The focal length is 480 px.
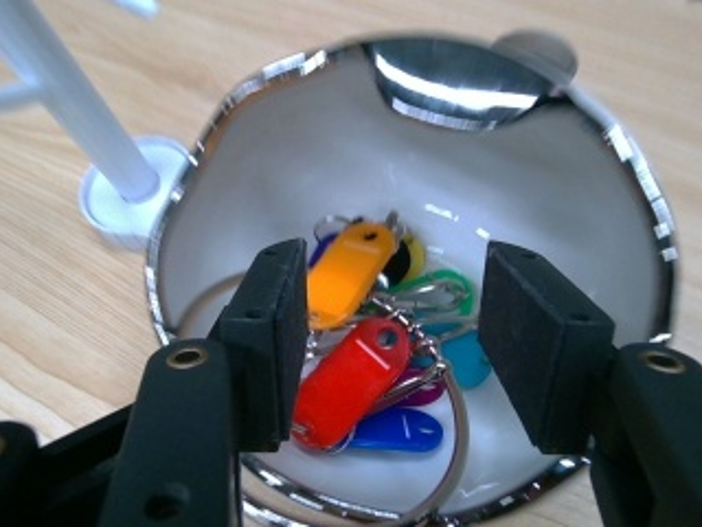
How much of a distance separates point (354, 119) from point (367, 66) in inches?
1.52

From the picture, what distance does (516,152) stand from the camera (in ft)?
0.460

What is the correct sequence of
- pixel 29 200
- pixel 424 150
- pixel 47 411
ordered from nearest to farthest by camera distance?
pixel 424 150 → pixel 47 411 → pixel 29 200

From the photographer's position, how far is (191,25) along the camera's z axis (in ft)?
1.009

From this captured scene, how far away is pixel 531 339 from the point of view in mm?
80

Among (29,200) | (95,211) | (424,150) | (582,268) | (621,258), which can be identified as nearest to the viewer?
(621,258)

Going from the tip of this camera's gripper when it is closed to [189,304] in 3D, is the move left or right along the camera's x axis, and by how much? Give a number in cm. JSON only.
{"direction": "left", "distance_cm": 5.6}

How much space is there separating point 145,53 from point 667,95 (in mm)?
303

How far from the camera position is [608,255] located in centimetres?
12.6

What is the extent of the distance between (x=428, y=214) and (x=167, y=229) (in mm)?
92

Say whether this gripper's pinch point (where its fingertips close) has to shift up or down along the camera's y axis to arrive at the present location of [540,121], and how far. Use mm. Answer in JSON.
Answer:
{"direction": "up", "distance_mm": 41}

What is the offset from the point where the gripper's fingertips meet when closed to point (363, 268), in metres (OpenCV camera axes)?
(-0.006, -0.005, 0.048)

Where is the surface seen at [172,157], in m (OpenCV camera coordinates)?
(-0.091, -0.054, 0.242)

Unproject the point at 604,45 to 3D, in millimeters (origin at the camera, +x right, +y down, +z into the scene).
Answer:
(142, -123, 264)

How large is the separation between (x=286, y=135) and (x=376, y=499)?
4.30 inches

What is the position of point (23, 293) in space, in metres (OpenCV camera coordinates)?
(-0.160, 0.014, 0.233)

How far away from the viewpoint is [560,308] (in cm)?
7.5

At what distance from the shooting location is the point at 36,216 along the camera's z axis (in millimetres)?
253

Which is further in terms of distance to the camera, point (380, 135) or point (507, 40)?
point (507, 40)

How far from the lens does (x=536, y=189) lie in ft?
0.480

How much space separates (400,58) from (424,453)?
0.118m

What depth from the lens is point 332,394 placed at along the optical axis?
147 millimetres

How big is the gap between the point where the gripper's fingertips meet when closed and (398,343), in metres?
0.046

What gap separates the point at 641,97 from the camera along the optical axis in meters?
0.246

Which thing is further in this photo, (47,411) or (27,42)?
(47,411)

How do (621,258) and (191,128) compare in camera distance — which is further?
(191,128)
